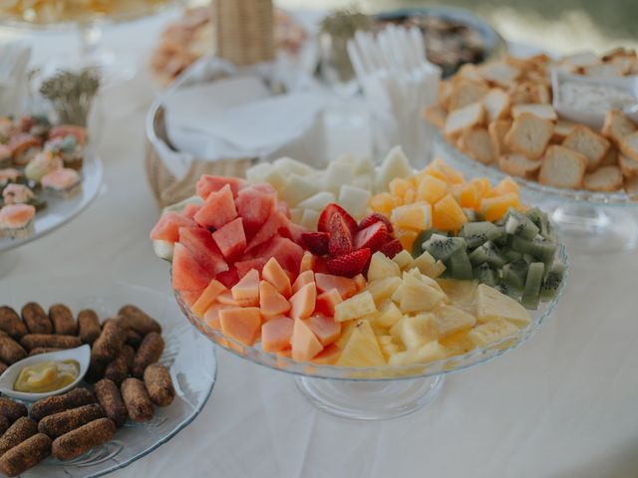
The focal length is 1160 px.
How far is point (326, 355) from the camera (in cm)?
86.6
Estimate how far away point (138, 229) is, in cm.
120.9
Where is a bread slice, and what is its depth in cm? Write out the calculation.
Position in the image: (562, 167)
Edges: (541, 165), (584, 170)
Size in the image = sqrt((584 - 541)**2 + (170 - 165)**2) = 43 px
True size ~ 4.1 cm
Distance from the camera = focal length * true size / size in the image = 1160 * 4.1 / 43 = 110.6 cm
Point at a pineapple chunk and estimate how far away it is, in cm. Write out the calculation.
Position in the image: (498, 307)
Edges: (477, 297), (528, 321)
Size in the image = sqrt((528 - 477)**2 + (321 - 297)**2) = 56 px
True size ~ 4.4 cm
Distance from the camera = focal length * true size / size in the image = 1160 * 4.4 / 56 = 91.1 cm
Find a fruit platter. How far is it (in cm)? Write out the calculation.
Position in the image: (363, 273)
Edges: (157, 252), (563, 285)
Size in the image = sqrt((563 - 157)**2 + (285 - 252)**2) = 407 px
True size ~ 32.6 cm
Distance from the camera = focal length * true size / size in the image = 1160 * 32.6 / 407 = 92.9 cm
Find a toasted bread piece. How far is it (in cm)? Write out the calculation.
Position in the image: (529, 134)
Edges: (508, 147), (550, 121)
Size in the image = sqrt((550 - 508)**2 + (147 - 121)**2) = 49 px
True size ~ 4.7 cm
Distance from the camera = focal length * true size / size in the image = 1160 * 4.7 / 49 = 111.3 cm
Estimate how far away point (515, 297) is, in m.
0.921
